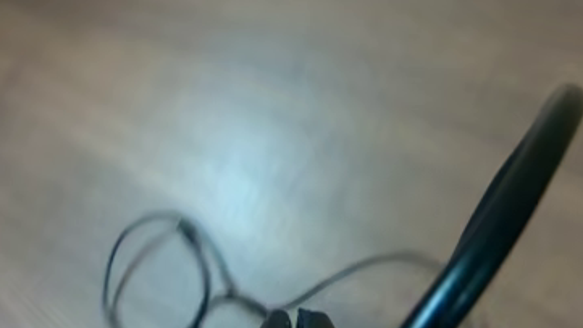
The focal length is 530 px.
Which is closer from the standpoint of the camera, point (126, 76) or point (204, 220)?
point (204, 220)

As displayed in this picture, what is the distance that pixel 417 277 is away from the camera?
0.352 metres

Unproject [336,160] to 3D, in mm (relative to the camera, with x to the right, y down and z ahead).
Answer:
(35, -3, 410)

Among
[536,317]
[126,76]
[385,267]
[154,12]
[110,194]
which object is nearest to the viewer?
[536,317]

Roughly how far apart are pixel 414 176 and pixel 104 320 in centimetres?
25.8

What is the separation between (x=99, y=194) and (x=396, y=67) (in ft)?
0.912

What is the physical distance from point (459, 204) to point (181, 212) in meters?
0.216

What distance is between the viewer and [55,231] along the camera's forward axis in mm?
455

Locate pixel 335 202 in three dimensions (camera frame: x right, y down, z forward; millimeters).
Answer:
(33, 29, 393)

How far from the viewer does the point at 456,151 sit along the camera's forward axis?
1.263 ft

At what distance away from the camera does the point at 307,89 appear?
0.448 meters

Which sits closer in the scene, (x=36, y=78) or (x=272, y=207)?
(x=272, y=207)

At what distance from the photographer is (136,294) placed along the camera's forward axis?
1.331 feet

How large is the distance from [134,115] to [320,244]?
0.742 ft

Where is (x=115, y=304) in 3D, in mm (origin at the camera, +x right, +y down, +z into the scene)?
(-135, 107, 406)

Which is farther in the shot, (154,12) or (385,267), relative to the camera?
(154,12)

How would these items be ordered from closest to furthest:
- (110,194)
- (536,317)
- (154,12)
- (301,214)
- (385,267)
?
(536,317) → (385,267) → (301,214) → (110,194) → (154,12)

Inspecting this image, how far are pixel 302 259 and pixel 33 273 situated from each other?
23.3cm

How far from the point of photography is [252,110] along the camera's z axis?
1.492 feet

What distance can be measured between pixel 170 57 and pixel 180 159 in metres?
0.121

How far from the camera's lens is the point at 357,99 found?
1.410ft

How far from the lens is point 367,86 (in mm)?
432

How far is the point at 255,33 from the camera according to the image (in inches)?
19.56
